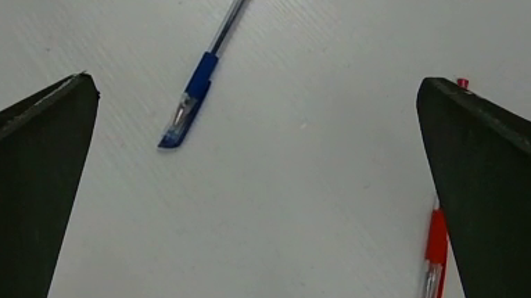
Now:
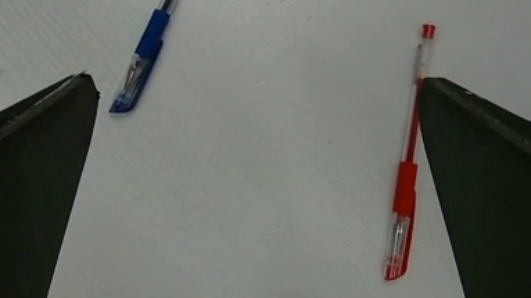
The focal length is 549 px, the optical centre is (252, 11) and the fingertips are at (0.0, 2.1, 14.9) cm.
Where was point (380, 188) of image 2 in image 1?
[414, 236]
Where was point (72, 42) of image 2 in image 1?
[126, 78]
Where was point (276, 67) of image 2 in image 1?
[316, 112]
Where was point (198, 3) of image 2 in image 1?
[246, 48]
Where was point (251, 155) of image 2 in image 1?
[290, 196]
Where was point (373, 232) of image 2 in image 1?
[406, 279]
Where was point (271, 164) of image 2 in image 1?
[308, 206]
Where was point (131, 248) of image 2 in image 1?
[170, 281]
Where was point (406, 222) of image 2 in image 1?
[439, 270]
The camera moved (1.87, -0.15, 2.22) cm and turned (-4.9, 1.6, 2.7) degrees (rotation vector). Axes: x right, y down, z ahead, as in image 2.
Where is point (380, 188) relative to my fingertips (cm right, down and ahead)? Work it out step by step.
In image 1: (414, 236)
Lens distortion: small
With the camera's turn undone = (414, 236) rotated by (4.9, -1.6, -2.7) degrees = (402, 174)
Parallax in x = 402 - 380 = 22 px
Pixels from centre = 402 - 252 = 150 px
Depth = (focal length * move right - pixels from centre * move ahead) / parallax = (549 * 1.87 - 150 * 2.22) / 22 = (1026.63 - 333) / 22 = 693.63 / 22 = 31.5 cm
Right of the camera = (x - centre x) * depth / focal length = (380 - 252) * 31.5 / 549 = 7.3 cm
Down from the camera = (y - centre y) * depth / focal length = (188 - 11) * 31.5 / 549 = 10.2 cm
Offset = (right, down, depth) - fingertips = (7.3, 10.2, 31.5) - (0.0, 2.1, 14.9) = (7.3, 8.1, 16.6) cm
Between the fingers? no
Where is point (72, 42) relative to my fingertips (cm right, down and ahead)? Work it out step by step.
In image 1: (126, 78)
Lens distortion: small
With the camera's turn undone = (126, 78) rotated by (4.9, -1.6, -2.7) degrees = (113, 37)
Parallax in x = 113 - 72 = 41 px
Pixels from centre = 113 - 252 = -139 px
Depth = (focal length * move right - pixels from centre * move ahead) / parallax = (549 * 1.87 - (-139) * 2.22) / 41 = (1026.63 - (-308.58)) / 41 = 1335.21 / 41 = 32.6 cm
Right of the camera = (x - centre x) * depth / focal length = (72 - 252) * 32.6 / 549 = -10.7 cm
Down from the camera = (y - centre y) * depth / focal length = (42 - 11) * 32.6 / 549 = 1.8 cm
Offset = (right, down, depth) - fingertips = (-10.7, 1.8, 32.6) - (0.0, 2.1, 14.9) = (-10.7, -0.3, 17.7) cm
Between the fingers? no
